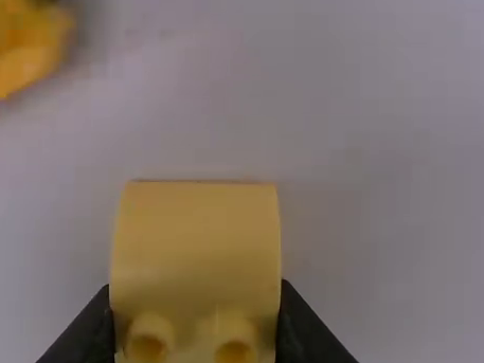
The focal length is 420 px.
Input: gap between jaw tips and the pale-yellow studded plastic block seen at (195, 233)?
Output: About 2.5 cm.
